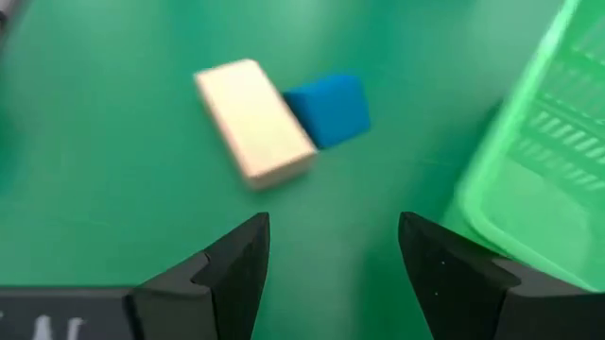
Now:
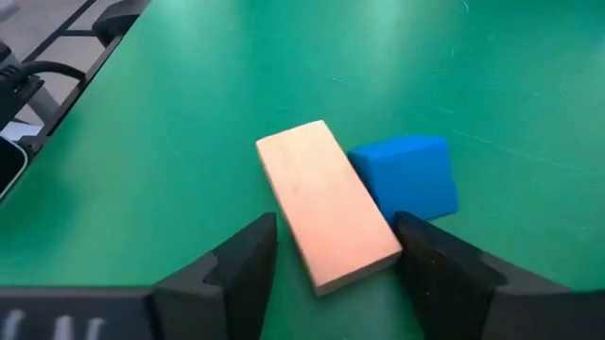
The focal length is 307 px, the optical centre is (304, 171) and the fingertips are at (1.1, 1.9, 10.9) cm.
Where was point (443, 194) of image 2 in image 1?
[359, 118]
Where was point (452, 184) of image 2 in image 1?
[365, 110]
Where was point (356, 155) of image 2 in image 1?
[290, 93]
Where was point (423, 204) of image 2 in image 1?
[343, 127]
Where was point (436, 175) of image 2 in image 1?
[353, 103]
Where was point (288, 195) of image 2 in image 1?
[228, 111]
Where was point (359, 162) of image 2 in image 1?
[292, 99]
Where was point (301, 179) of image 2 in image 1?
[238, 100]
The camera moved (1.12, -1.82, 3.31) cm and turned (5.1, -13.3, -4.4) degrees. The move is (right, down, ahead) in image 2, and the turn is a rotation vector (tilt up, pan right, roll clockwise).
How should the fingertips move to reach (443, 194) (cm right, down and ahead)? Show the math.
In image 1: (359, 118)
Lens distortion: small
Corrected for the turn = (359, 118) rotated by (-5.1, 13.3, 4.4) degrees = (439, 151)
Disparity in y = 151 - 194 = -43 px
Pixels from centre = 151 - 171 = -20 px
Depth = (focal length * move down - pixels from centre * move ahead) / disparity = (307 * (-1.82) - (-20) * 3.31) / (-43) = (-558.74 - (-66.2)) / (-43) = -492.54 / (-43) = 11.5 cm
Right of the camera = (x - centre x) * depth / focal length = (443 - 304) * 11.5 / 307 = 5.2 cm
Down from the camera = (y - centre y) * depth / focal length = (194 - 171) * 11.5 / 307 = 0.9 cm
From the fingertips = (right, down, depth) - fingertips = (5.2, 0.9, 11.5) - (1.1, 1.9, 10.9) = (4.1, -1.0, 0.6) cm
Would the fingertips close on that exact spot? maybe
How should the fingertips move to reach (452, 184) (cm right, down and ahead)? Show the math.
In image 1: (365, 110)
Lens distortion: small
Corrected for the turn = (365, 110) rotated by (-5.1, 13.3, 4.4) degrees = (447, 142)
Disparity in y = 142 - 184 = -42 px
Pixels from centre = 142 - 171 = -29 px
Depth = (focal length * move down - pixels from centre * move ahead) / disparity = (307 * (-1.82) - (-29) * 3.31) / (-42) = (-558.74 - (-95.99)) / (-42) = -462.75 / (-42) = 11.0 cm
Right of the camera = (x - centre x) * depth / focal length = (452 - 304) * 11.0 / 307 = 5.3 cm
Down from the camera = (y - centre y) * depth / focal length = (184 - 171) * 11.0 / 307 = 0.5 cm
From the fingertips = (right, down, depth) - fingertips = (5.3, 0.5, 11.0) - (1.1, 1.9, 10.9) = (4.2, -1.4, 0.1) cm
Would the fingertips close on that exact spot? maybe
